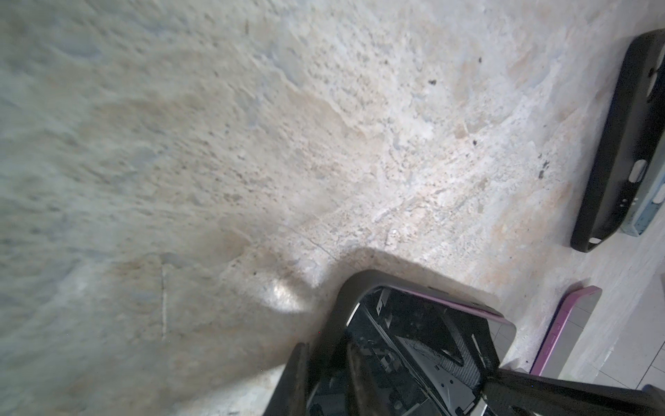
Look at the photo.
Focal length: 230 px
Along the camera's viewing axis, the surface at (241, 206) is 0.07 metres out.
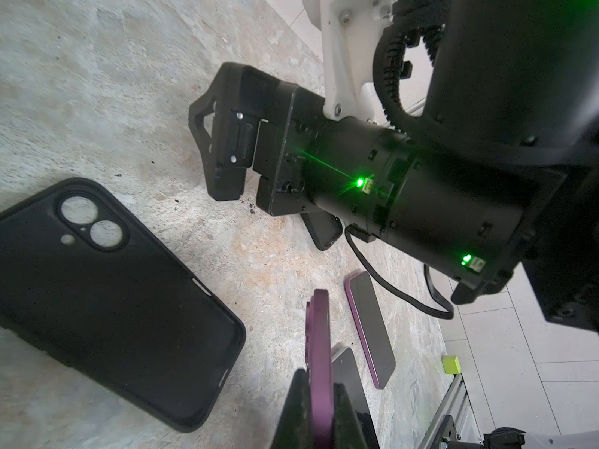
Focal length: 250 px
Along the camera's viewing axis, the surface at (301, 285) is 0.28 metres out.
